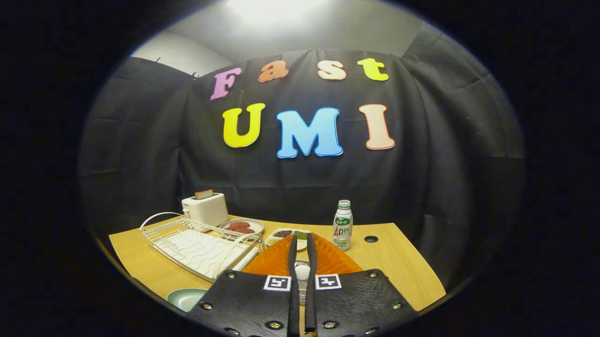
From where this photo was taken, how far away is the small white bottle near (343, 226)? about 42.3 cm
distance the spot at pixel (212, 197) and the small white bottle near (343, 226) about 57.0 cm
How far from the light wooden table near (403, 267) is the white toaster near (206, 209)? about 76.3 cm
What's the depth to the white toaster near (206, 209)? about 55.2 cm
Give me the depth of the light wooden table near (403, 267). about 28.3 cm
I'd like the distance from the camera to the round plate near (241, 227). about 61.4 cm
Which object has the greater depth, the spot at pixel (212, 197) or the spot at pixel (208, 106)? the spot at pixel (208, 106)
How much farther away does the spot at pixel (315, 89) sit than the spot at pixel (333, 272)? about 68.6 cm
